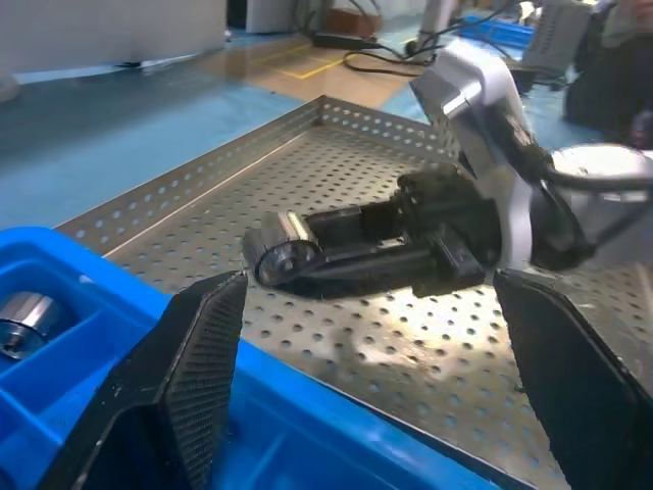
More than 400 mm between the camera and the spot at (538, 54)? Yes or no?
=> yes
Give me the difference in range between the spot at (279, 125) and the spot at (344, 407), the first being farther. Answer in millimeters.
=> 301
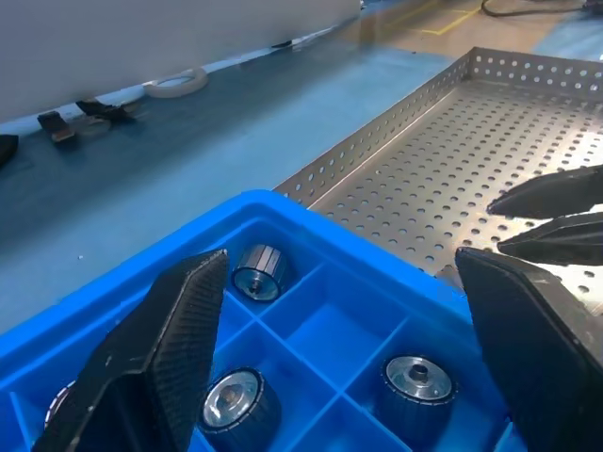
More than 200 mm between the camera and the spot at (177, 141)? Yes or no?
=> yes
